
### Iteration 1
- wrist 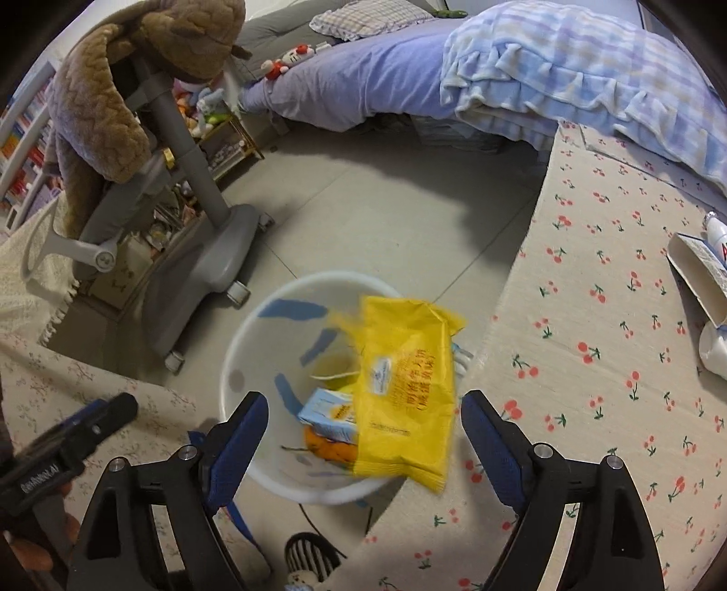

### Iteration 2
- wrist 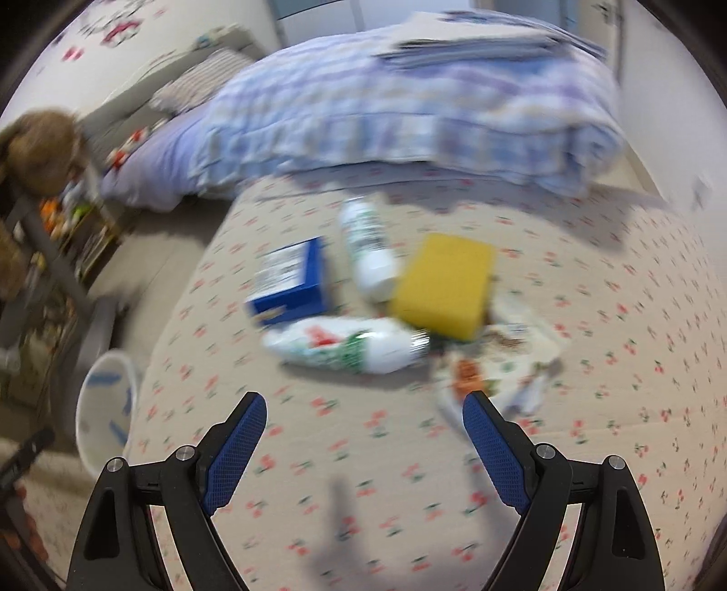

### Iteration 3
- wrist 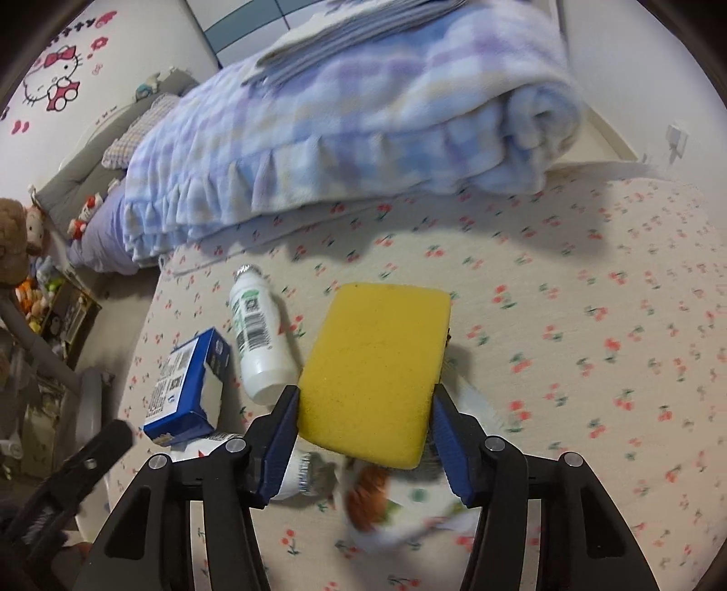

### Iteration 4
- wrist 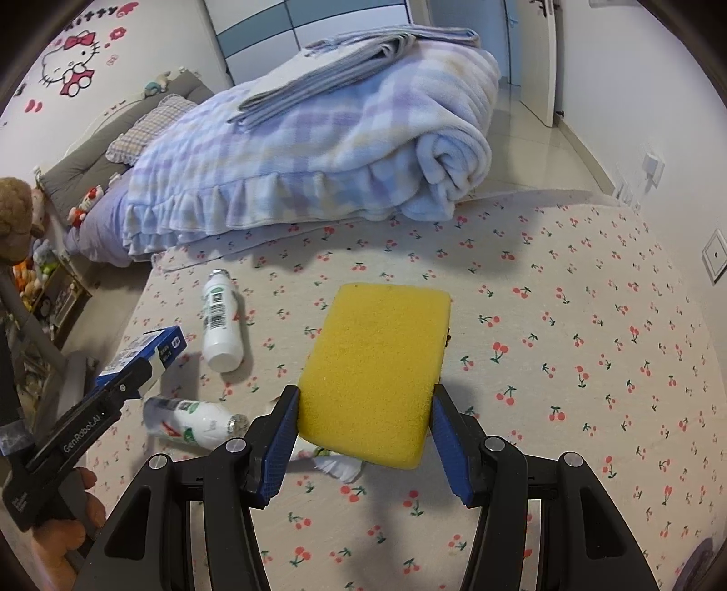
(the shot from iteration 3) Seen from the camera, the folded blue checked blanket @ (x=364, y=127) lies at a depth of 7 inches.
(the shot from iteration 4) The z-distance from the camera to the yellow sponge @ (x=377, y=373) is 5 inches.
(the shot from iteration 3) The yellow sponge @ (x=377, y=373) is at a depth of 5 inches.
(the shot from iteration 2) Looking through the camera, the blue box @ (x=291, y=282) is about 8 inches away.
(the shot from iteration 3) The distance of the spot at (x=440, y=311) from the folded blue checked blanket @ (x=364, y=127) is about 6 inches.
